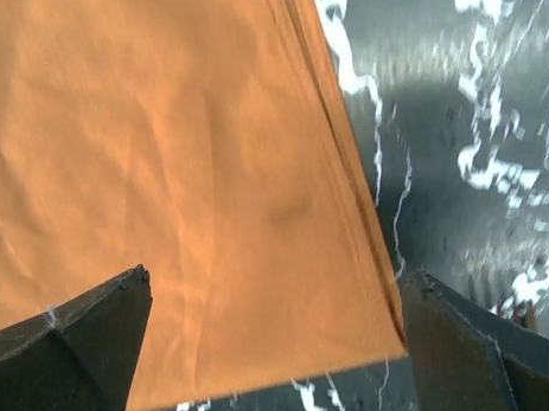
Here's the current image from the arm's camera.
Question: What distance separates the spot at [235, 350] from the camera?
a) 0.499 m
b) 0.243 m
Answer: b

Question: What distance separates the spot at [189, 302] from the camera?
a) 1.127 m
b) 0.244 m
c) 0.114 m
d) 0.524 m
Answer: b

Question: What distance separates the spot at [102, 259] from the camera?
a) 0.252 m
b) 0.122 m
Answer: a

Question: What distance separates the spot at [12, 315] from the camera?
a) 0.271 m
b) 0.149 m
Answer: a

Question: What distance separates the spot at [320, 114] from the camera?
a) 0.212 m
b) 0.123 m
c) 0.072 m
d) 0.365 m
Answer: a

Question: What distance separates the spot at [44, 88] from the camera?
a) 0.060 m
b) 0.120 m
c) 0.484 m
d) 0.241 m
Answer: d

